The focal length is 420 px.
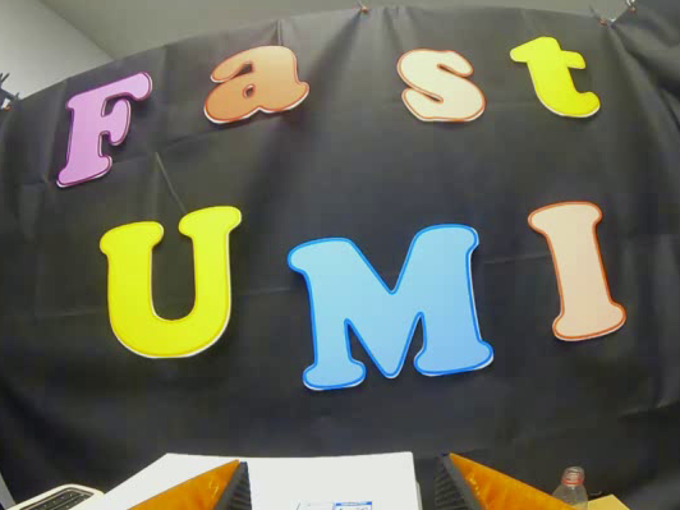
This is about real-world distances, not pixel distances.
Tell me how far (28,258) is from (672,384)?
1.501 meters

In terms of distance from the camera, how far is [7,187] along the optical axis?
81.3 centimetres

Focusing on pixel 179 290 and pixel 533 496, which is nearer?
pixel 533 496

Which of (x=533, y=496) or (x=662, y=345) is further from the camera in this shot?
(x=662, y=345)

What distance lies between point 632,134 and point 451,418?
0.834 metres

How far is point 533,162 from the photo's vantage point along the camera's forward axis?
0.771m

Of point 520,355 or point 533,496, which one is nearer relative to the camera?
point 533,496

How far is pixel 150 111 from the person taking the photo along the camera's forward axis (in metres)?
0.859

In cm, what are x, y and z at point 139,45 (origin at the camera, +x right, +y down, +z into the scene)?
(-121.2, -151.3, 199.4)

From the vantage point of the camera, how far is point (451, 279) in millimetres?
744

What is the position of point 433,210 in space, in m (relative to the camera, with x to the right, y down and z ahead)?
(0.182, -0.100, 0.775)

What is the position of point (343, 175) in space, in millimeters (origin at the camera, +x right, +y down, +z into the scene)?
(7, -179, 799)

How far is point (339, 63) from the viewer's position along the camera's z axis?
0.848 m

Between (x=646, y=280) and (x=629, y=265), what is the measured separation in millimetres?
53

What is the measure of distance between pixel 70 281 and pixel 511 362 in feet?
3.131

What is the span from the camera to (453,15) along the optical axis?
2.845ft

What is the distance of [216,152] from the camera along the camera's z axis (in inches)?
32.46

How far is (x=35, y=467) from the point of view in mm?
624

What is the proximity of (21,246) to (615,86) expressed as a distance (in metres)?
1.543

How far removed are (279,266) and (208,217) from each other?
0.187 metres

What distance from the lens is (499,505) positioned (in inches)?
3.77
